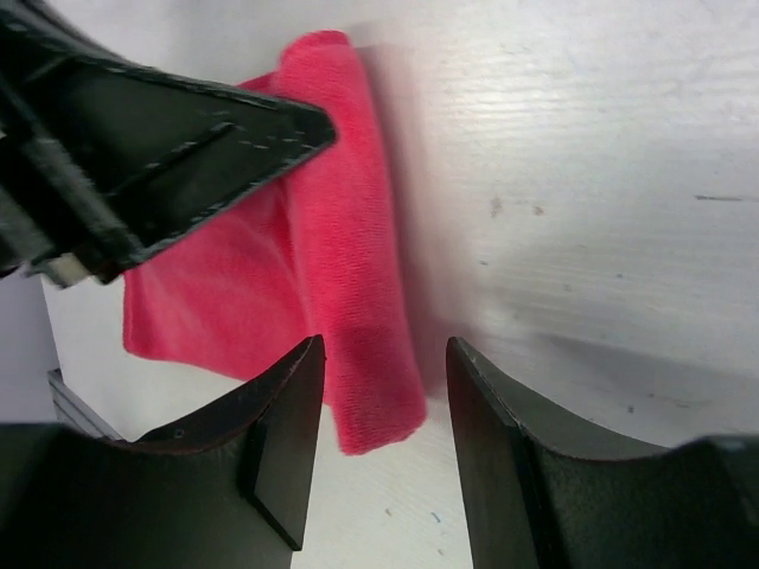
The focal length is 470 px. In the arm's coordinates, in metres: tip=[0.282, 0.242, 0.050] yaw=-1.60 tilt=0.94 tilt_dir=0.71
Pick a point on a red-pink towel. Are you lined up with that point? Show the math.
Red-pink towel: pixel (297, 263)
Where the gripper would land if lowered straight down: (459, 319)
Error right in the image ≈ -0.051 m
Error up in the image ≈ 0.021 m
Image right, in the arm's axes = (cos(yaw), sin(yaw)) = (cos(-1.60), sin(-1.60)) = (-0.029, -1.000)
Image up, in the arm's axes = (-sin(yaw), cos(yaw)) = (1.000, -0.029)
Move = error right × image right + error up × image up = -0.051 × (-0.029, -1.000) + 0.021 × (1.000, -0.029) = (0.022, 0.050) m
Goal = tip + move = (0.282, 0.242) + (0.022, 0.050) = (0.304, 0.292) m
Length of the move = √(0.022² + 0.050²) = 0.055 m
Lined up (within 0.02 m)? 0.055 ≥ 0.02, so no
